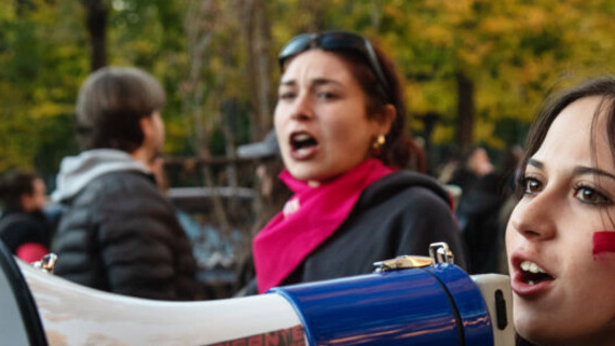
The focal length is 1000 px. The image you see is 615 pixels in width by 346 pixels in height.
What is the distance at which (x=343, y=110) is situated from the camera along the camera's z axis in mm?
2962

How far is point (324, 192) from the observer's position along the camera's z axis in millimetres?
2905

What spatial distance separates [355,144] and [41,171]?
20.7m

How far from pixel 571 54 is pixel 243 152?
408 inches

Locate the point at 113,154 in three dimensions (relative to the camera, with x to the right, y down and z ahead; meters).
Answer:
(-0.74, -0.07, 3.92)

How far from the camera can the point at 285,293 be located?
1341mm

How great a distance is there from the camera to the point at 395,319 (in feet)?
4.39

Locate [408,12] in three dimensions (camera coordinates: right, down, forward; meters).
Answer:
(1.34, -2.13, 13.29)

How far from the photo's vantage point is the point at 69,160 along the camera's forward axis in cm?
399

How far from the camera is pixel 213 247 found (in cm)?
651

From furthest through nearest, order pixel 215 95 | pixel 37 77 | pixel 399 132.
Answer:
pixel 37 77 → pixel 215 95 → pixel 399 132

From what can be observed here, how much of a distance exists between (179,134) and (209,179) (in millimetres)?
11899

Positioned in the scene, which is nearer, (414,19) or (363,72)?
(363,72)

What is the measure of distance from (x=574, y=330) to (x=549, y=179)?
24cm

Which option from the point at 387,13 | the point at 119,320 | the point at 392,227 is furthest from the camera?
the point at 387,13

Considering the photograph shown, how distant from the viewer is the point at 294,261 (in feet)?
9.25

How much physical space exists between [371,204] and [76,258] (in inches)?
54.4

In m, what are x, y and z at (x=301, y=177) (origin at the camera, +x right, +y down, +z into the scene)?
(-0.02, 0.01, 2.96)

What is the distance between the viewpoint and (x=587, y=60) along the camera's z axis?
13.6 metres

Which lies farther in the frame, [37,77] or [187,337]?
[37,77]

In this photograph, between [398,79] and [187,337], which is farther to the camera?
[398,79]

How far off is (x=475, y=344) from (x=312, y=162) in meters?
1.61

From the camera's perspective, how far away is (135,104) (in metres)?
4.05
